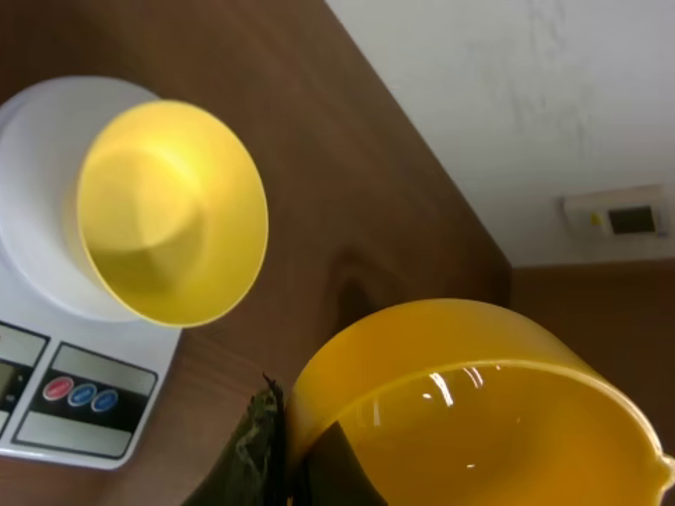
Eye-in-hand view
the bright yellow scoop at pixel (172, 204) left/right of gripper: left
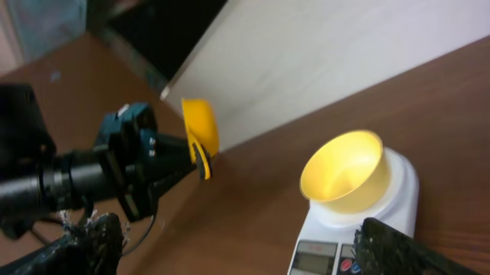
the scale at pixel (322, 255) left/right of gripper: right
